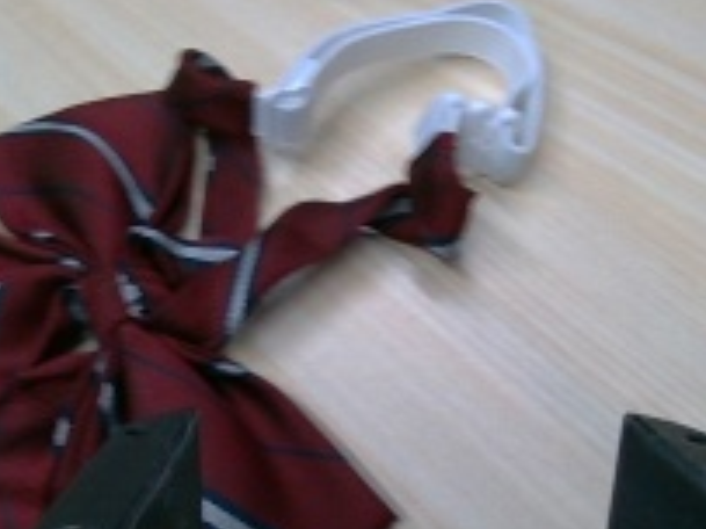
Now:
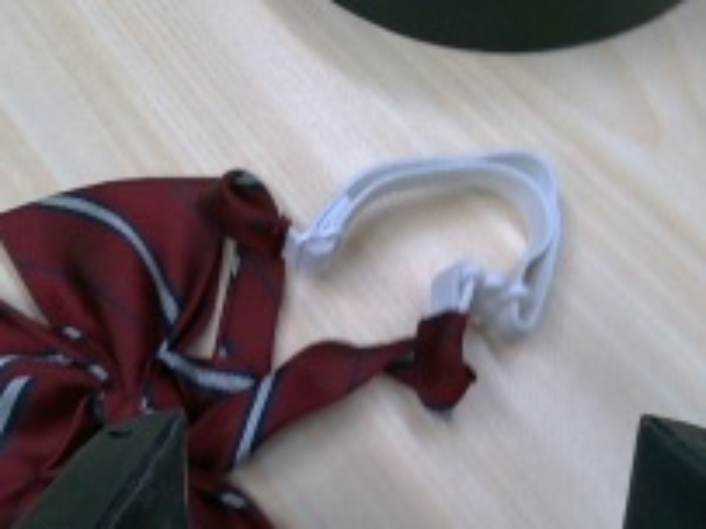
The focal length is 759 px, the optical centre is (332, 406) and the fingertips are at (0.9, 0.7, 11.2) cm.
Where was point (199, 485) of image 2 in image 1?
[192, 357]
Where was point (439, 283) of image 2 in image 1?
[421, 123]
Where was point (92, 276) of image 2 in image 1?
[60, 181]
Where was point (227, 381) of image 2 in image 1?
[209, 253]
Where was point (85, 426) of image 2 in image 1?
[63, 323]
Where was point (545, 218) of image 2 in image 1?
[522, 57]
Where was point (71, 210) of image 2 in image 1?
[35, 131]
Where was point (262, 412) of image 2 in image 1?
[251, 278]
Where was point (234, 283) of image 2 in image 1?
[210, 180]
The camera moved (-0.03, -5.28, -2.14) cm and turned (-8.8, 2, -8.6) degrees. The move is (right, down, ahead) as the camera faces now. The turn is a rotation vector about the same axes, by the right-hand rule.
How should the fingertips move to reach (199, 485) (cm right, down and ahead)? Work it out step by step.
Same point in image 1: (192, 357)
Lens distortion: small
Corrected for the turn = (192, 357) rotated by (8.8, -2, 8.6) degrees = (179, 214)
Disparity in y = 214 - 485 = -271 px
Pixels from centre = 214 - 406 = -192 px
Depth = (focal length × move down - pixels from centre × move ahead) / disparity = (759 × (-5.28) - (-192) × (-2.14)) / (-271) = (-4007.52 - 410.88) / (-271) = -4418.4 / (-271) = 16.3 cm
Right of the camera = (x - centre x) × depth / focal length = (199 - 332) × 16.3 / 759 = -2.9 cm
Down from the camera = (y - centre y) × depth / focal length = (485 - 406) × 16.3 / 759 = 1.7 cm
From the fingertips = (right, down, depth) - fingertips = (-2.9, 1.7, 16.3) - (0.9, 0.7, 11.2) = (-3.8, 1.0, 5.1) cm
Between the fingers? no
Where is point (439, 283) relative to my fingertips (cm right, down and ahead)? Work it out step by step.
Same point in image 1: (421, 123)
Lens distortion: small
Corrected for the turn = (421, 123) rotated by (8.8, -2, 8.6) degrees = (453, -1)
Disparity in y = -1 - 283 = -284 px
Pixels from centre = -1 - 406 = -407 px
Depth = (focal length × move down - pixels from centre × move ahead) / disparity = (759 × (-5.28) - (-407) × (-2.14)) / (-284) = (-4007.52 - 870.98) / (-284) = -4878.5 / (-284) = 17.2 cm
Right of the camera = (x - centre x) × depth / focal length = (439 - 332) × 17.2 / 759 = 2.4 cm
Down from the camera = (y - centre y) × depth / focal length = (283 - 406) × 17.2 / 759 = -2.8 cm
From the fingertips = (right, down, depth) - fingertips = (2.4, -2.8, 17.2) - (0.9, 0.7, 11.2) = (1.5, -3.5, 6.0) cm
Between the fingers? no
